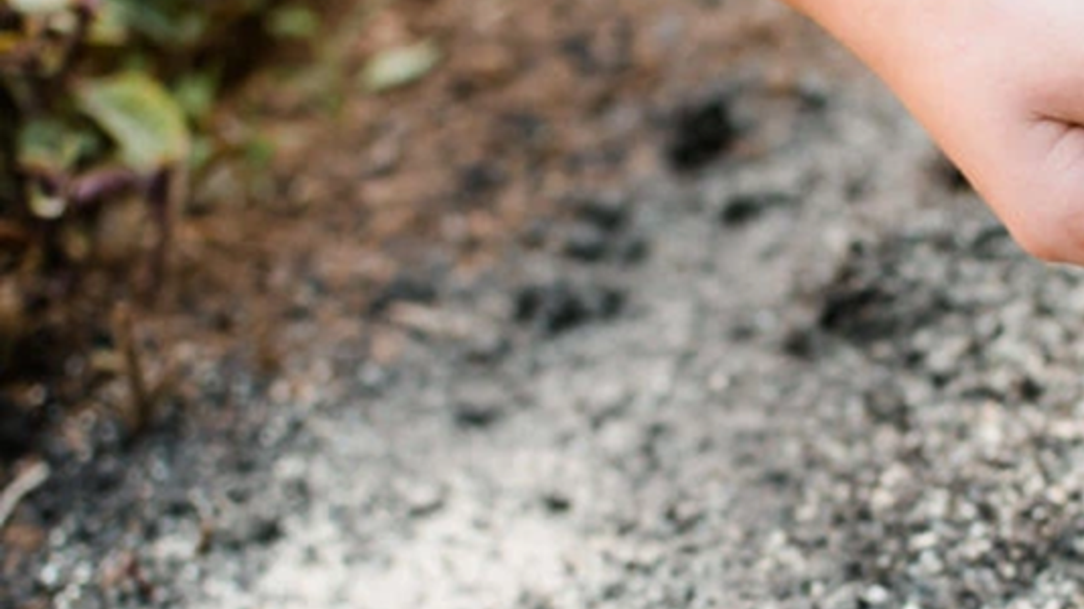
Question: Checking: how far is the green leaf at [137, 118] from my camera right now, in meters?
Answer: 0.654

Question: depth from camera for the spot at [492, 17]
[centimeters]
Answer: 82.5

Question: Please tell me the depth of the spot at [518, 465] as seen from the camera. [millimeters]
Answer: 663

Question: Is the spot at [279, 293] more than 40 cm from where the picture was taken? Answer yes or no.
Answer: Yes

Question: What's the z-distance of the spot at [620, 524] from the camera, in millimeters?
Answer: 639

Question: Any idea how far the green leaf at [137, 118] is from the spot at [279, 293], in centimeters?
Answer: 9.2

